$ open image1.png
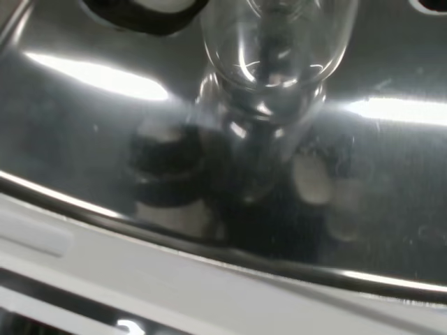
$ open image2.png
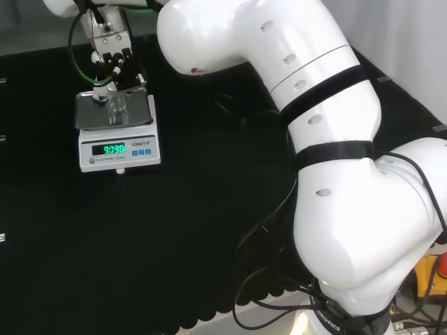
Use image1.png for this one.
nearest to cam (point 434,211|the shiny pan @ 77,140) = point 434,211
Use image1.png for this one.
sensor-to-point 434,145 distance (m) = 0.152
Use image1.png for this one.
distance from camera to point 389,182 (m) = 0.147
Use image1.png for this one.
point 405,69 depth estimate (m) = 0.166
